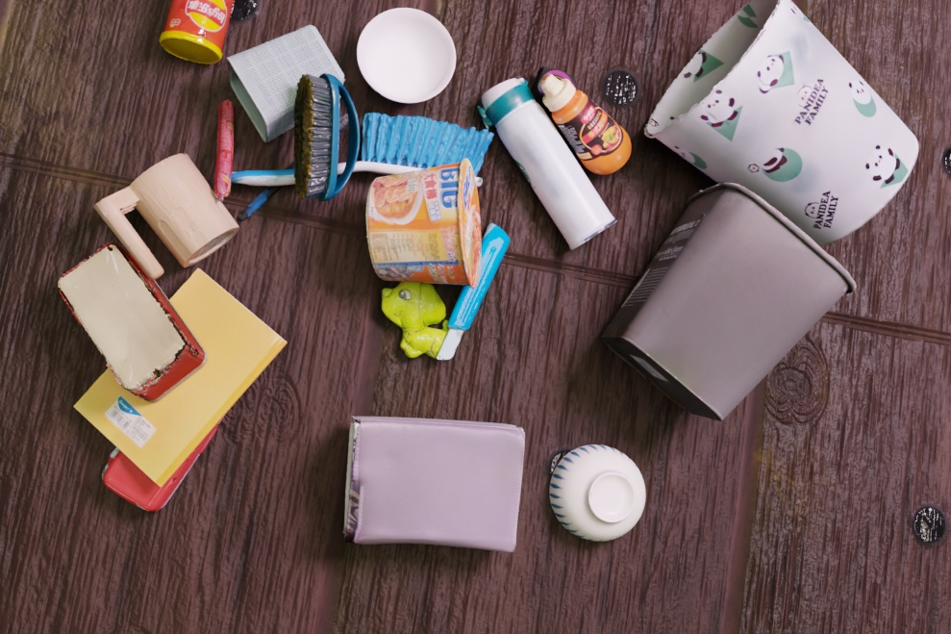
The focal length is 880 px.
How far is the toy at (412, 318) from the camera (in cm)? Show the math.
Edges: (412, 282), (412, 358)
Actual size across the view: about 9.2 cm
Size in pixels = 358 - 282 = 76 px
Depth = focal length * actual size / size in pixels = 880 * 9.2 / 76 = 106.5 cm
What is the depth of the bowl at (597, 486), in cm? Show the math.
Edges: (548, 492), (646, 492)
Actual size across the view: about 11.8 cm
Size in pixels = 646 - 548 = 98 px
Depth = focal length * actual size / size in pixels = 880 * 11.8 / 98 = 106.0 cm
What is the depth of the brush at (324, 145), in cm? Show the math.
Edges: (325, 73), (323, 200)
Actual size across the view: about 14.5 cm
Size in pixels = sqrt((325 - 323)^2 + (200 - 73)^2) = 127 px
Depth = focal length * actual size / size in pixels = 880 * 14.5 / 127 = 100.5 cm
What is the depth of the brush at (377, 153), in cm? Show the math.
Edges: (233, 172), (486, 154)
Actual size across the view: about 30.5 cm
Size in pixels = sqrt((486 - 233)^2 + (172 - 154)^2) = 254 px
Depth = focal length * actual size / size in pixels = 880 * 30.5 / 254 = 105.7 cm
